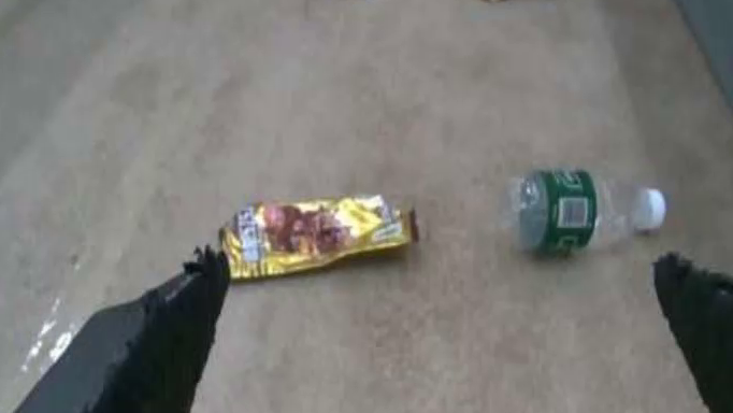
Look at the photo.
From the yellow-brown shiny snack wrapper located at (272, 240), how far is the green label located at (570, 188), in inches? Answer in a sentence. The yellow-brown shiny snack wrapper located at (272, 240) and the green label located at (570, 188) sit about 11.5 in from each other.
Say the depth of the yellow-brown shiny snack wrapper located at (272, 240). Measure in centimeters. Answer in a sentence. In this image, the depth of the yellow-brown shiny snack wrapper located at (272, 240) is roughly 52.8 cm.
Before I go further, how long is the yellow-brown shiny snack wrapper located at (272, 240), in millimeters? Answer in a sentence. Based on the photo, the length of the yellow-brown shiny snack wrapper located at (272, 240) is estimated at 195 mm.
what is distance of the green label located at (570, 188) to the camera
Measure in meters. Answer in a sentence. The camera sees the green label located at (570, 188) at a depth of 0.493 m.
